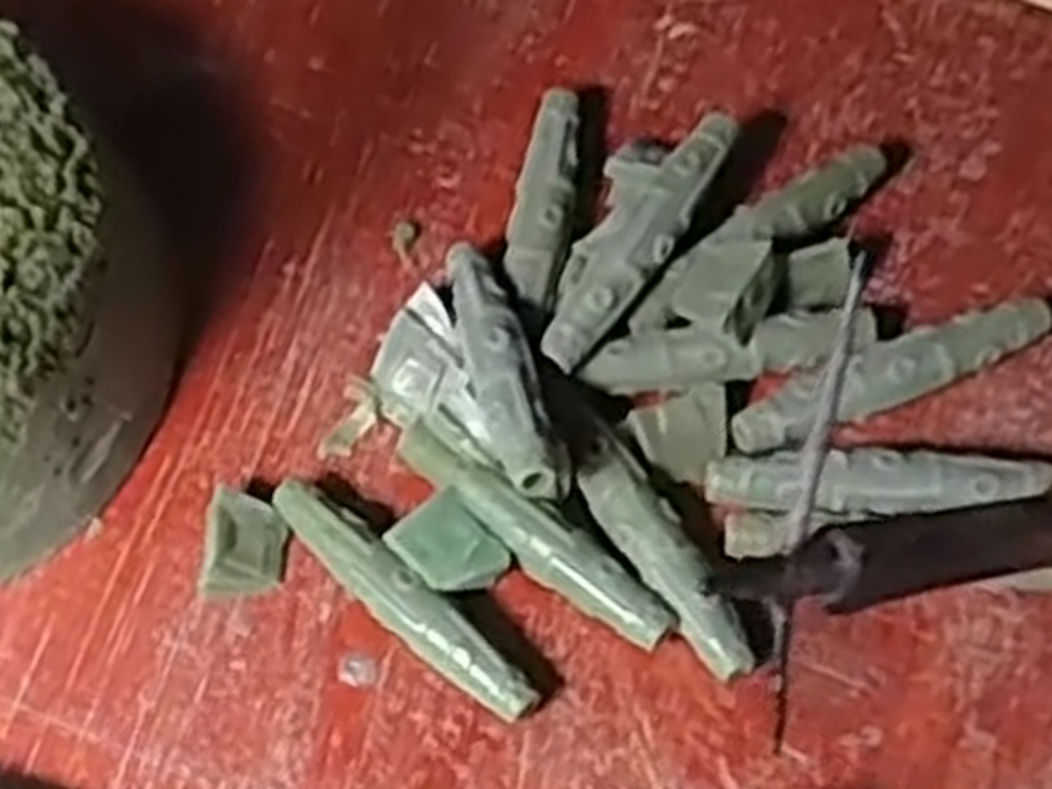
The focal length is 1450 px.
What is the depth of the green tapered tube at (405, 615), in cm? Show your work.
Edges: (276, 487), (529, 713)
True size ≈ 5.6 cm
Size in pixels = √((529 − 276)² + (713 − 487)²) = 339 px
Distance from the camera = focal length × true size / size in pixels = 1450 × 5.6 / 339 = 24.0 cm
